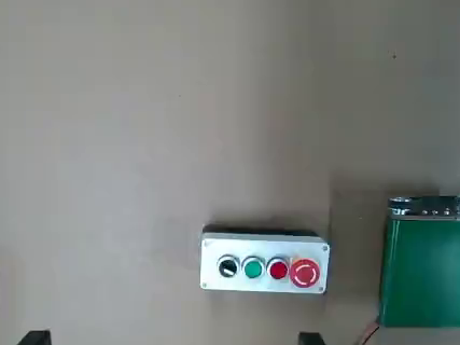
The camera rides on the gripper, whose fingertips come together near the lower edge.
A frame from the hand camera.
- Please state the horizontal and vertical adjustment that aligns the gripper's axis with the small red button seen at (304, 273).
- In gripper coordinates, pointing the fingers straight at the small red button seen at (304, 273) calls for a shift of 0.137 meters right and 0.089 meters down.
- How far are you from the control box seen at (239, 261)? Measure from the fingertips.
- The control box seen at (239, 261) sits 0.405 meters from the gripper's fingertips.
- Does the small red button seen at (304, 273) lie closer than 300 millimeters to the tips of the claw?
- no
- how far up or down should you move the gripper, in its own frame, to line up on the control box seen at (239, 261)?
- The gripper's vertical error to the control box seen at (239, 261), expressed in its own frame, is 0.077 meters down.
